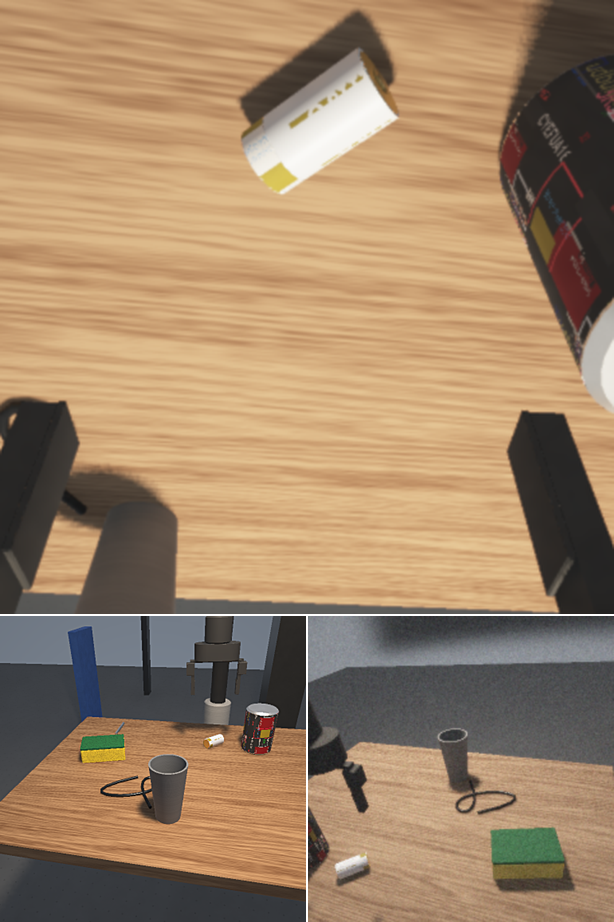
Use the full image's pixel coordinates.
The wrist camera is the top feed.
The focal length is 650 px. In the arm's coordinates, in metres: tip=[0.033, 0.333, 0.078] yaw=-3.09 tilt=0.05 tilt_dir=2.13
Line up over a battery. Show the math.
Battery: at (319, 122)
Going straight down, the gripper lands at: (294, 155)
Gap right in the image ≈ 0.009 m
Gap up in the image ≈ 0.012 m
Image right, in the arm's axes = (cos(yaw), sin(yaw)) = (cos(-3.09), sin(-3.09)) = (-0.999, -0.052)
Image up, in the arm's axes = (-sin(yaw), cos(yaw)) = (0.052, -0.999)
Move = gap right × image right + gap up × image up = 0.009 × (-0.999, -0.052) + 0.012 × (0.052, -0.999) = (-0.008, -0.012) m
New position = tip + move = (0.033, 0.333) + (-0.008, -0.012) = (0.025, 0.321) m
Length of the move = √((-0.008)² + (-0.012)²) = 0.014 m
Lined up already (within 0.02 m)? 0.014 < 0.02, so yes
